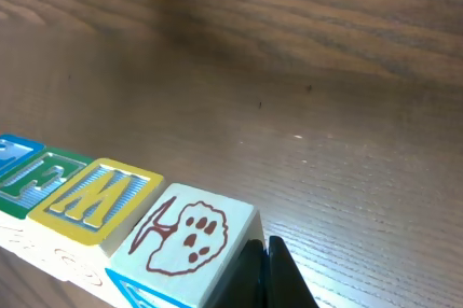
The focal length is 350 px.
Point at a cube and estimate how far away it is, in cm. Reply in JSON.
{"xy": [91, 211], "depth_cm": 10.2}
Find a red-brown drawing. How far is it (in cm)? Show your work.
Position in the image: (194, 238)
Edges: (151, 272), (210, 206)
Size in the image = √((210 - 151)² + (272 - 206)²) = 89 px
True size ≈ 2.3 cm
Depth = focal length × true size / size in the image = 350 × 2.3 / 89 = 9.0 cm
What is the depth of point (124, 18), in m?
0.314
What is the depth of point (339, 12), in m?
0.241
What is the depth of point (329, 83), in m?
0.239
